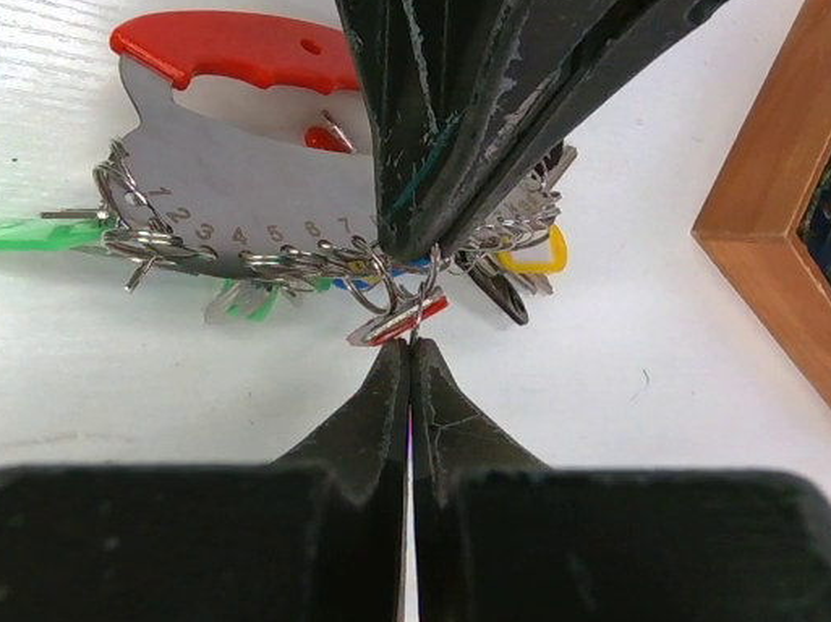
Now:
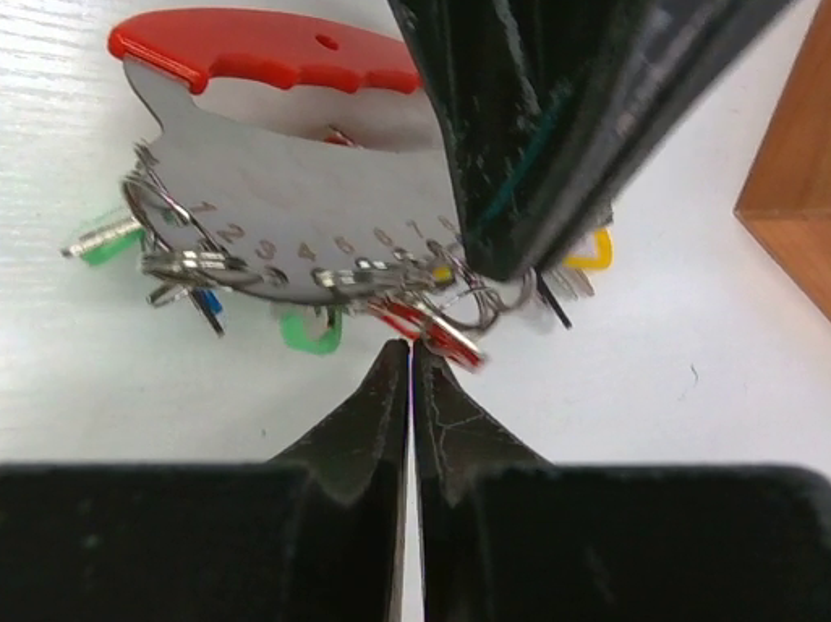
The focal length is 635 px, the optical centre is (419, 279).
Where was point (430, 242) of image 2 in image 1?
moved
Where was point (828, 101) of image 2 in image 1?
[781, 137]
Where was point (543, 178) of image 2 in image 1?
moved
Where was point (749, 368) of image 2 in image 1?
[697, 376]
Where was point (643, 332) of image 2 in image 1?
[601, 334]
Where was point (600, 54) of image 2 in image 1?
moved
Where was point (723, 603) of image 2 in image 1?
on the gripper
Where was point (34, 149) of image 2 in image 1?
[67, 122]
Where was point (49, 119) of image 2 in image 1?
[82, 96]
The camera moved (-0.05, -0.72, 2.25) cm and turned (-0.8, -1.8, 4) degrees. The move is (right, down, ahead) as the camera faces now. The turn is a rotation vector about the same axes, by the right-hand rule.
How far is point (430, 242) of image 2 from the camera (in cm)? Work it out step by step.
Same point in image 1: it moved, so can't triangulate
Estimated depth ≈ 13.9 cm
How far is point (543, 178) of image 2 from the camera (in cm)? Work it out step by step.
Same point in image 1: it moved, so can't triangulate
Estimated depth ≈ 9.1 cm
